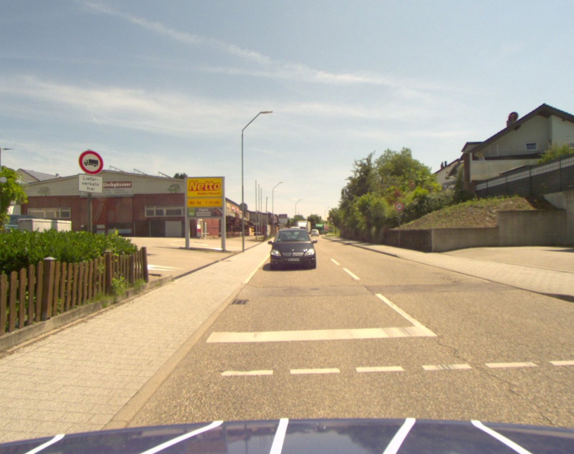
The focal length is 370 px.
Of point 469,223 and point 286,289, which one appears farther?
point 469,223

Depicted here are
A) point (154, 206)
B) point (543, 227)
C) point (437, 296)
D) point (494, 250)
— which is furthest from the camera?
point (154, 206)

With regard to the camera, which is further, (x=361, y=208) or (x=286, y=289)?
(x=361, y=208)

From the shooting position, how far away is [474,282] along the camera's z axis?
420 inches

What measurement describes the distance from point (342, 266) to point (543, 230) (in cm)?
1106

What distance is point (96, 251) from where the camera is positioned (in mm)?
6777

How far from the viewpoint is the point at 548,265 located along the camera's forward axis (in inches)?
474

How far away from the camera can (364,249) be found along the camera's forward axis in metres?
26.8

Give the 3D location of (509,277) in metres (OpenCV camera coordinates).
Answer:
(6.41, 1.45, 10.80)

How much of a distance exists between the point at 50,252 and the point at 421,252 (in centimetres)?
1827

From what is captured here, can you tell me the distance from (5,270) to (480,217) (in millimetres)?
21718

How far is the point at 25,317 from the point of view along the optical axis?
18.3ft

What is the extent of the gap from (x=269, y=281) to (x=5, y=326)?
820cm

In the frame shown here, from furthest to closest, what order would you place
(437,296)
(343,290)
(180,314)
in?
1. (343,290)
2. (437,296)
3. (180,314)

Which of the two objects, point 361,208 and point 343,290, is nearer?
point 343,290

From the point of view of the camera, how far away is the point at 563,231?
1897 cm

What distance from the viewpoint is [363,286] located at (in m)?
10.6

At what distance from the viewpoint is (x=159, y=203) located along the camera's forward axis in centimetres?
4345

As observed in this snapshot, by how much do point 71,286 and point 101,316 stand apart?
1025 millimetres

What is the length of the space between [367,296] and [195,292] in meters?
4.33

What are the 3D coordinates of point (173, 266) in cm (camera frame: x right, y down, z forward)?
(-454, 157, 1481)

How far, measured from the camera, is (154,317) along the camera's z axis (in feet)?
22.5

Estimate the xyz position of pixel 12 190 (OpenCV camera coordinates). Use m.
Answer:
(-14.87, -1.94, 20.15)
